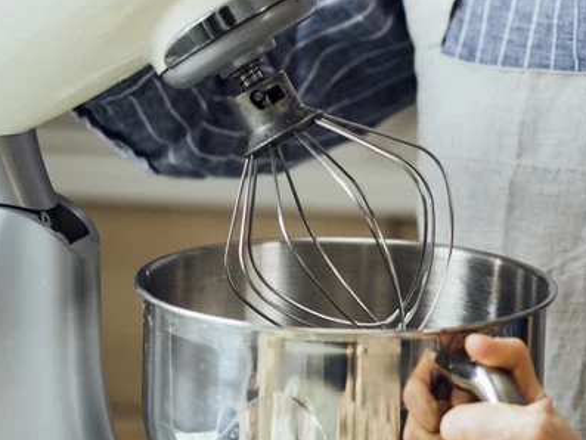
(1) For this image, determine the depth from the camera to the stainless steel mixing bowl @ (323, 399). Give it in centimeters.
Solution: 122.1
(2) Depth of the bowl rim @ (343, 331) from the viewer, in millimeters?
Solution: 1203
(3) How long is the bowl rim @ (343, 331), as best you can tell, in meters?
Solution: 0.218
